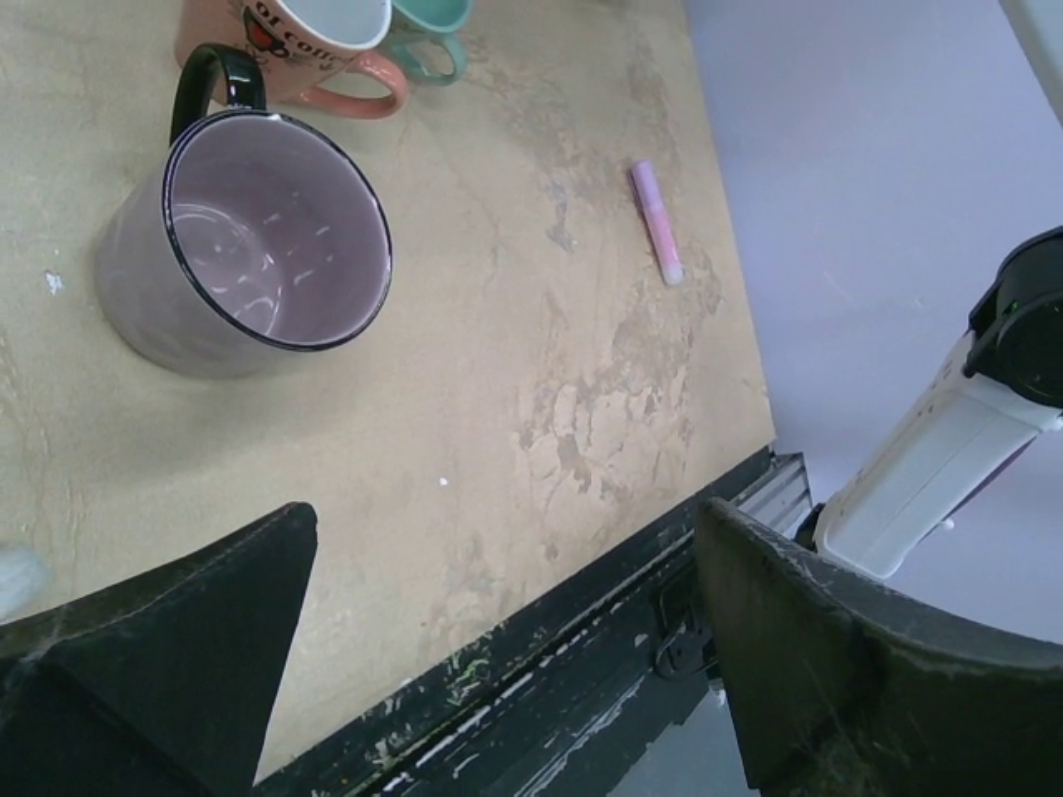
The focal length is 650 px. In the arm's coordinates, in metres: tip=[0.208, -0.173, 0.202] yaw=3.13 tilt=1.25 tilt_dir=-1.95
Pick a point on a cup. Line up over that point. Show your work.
Cup: at (244, 258)
Spot straight below the gripper: (179, 538)
Offset right in the image ~ 0.008 m
Offset up in the image ~ 0.131 m
Image right, in the arm's axes = (cos(yaw), sin(yaw)) = (cos(3.13), sin(3.13)) = (-1.000, 0.012)
Image up, in the arm's axes = (-sin(yaw), cos(yaw)) = (-0.012, -1.000)
Move = offset right * image right + offset up * image up = 0.008 * (-1.000, 0.012) + 0.131 * (-0.012, -1.000) = (-0.010, -0.131) m
New position = tip + move = (0.208, -0.173) + (-0.010, -0.131) = (0.198, -0.304) m
Length of the move = sqrt((-0.010)**2 + (-0.131)**2) = 0.131 m
Lined up to begin with (within 0.02 m)? 0.131 >= 0.02, so no
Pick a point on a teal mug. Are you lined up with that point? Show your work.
Teal mug: at (422, 24)
Spot straight below the gripper: (179, 538)
Offset right in the image ~ 0.059 m
Offset up in the image ~ 0.267 m
Image right, in the arm's axes = (cos(yaw), sin(yaw)) = (cos(3.13), sin(3.13)) = (-1.000, 0.012)
Image up, in the arm's axes = (-sin(yaw), cos(yaw)) = (-0.012, -1.000)
Move = offset right * image right + offset up * image up = 0.059 * (-1.000, 0.012) + 0.267 * (-0.012, -1.000) = (-0.062, -0.266) m
New position = tip + move = (0.208, -0.173) + (-0.062, -0.266) = (0.146, -0.439) m
Length of the move = sqrt((-0.062)**2 + (-0.266)**2) = 0.273 m
Lined up (within 0.02 m)? 0.273 >= 0.02, so no
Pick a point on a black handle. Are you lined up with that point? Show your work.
Black handle: at (211, 62)
Spot straight below the gripper: (179, 538)
Offset right in the image ~ -0.039 m (as if seen from straight overhead; perspective puts the point's pixel right of the landing spot)
Offset up in the image ~ 0.170 m
Image right, in the arm's axes = (cos(yaw), sin(yaw)) = (cos(3.13), sin(3.13)) = (-1.000, 0.012)
Image up, in the arm's axes = (-sin(yaw), cos(yaw)) = (-0.012, -1.000)
Move = offset right * image right + offset up * image up = -0.039 * (-1.000, 0.012) + 0.170 * (-0.012, -1.000) = (0.037, -0.170) m
New position = tip + move = (0.208, -0.173) + (0.037, -0.170) = (0.245, -0.343) m
Length of the move = sqrt(0.037**2 + (-0.170)**2) = 0.174 m
Lined up (within 0.02 m)? 0.174 >= 0.02, so no
